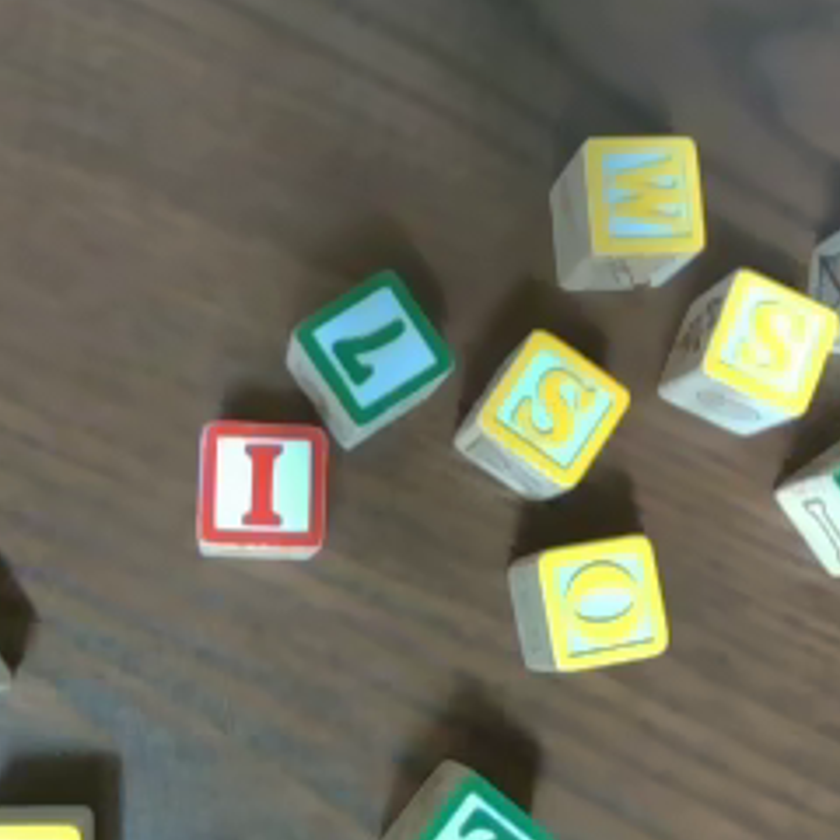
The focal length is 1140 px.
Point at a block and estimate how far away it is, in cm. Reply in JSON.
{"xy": [551, 407], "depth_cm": 28.2}
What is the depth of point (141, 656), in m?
0.297
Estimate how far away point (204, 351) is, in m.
0.304
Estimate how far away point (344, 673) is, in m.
0.302
